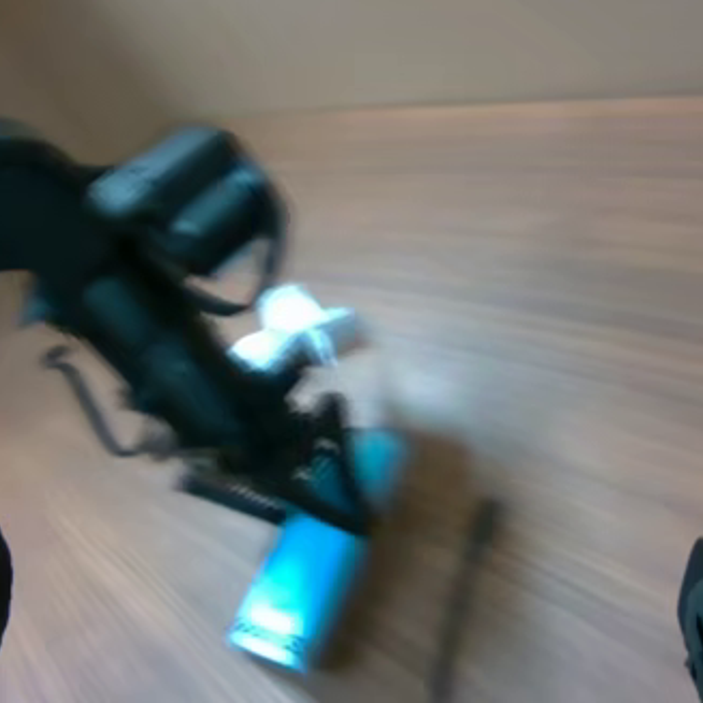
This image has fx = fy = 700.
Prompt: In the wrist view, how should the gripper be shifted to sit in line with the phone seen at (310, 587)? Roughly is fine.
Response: 2 cm to the left and 21 cm down, then it's aligned.

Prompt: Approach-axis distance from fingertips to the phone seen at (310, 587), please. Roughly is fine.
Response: 20 cm forward.

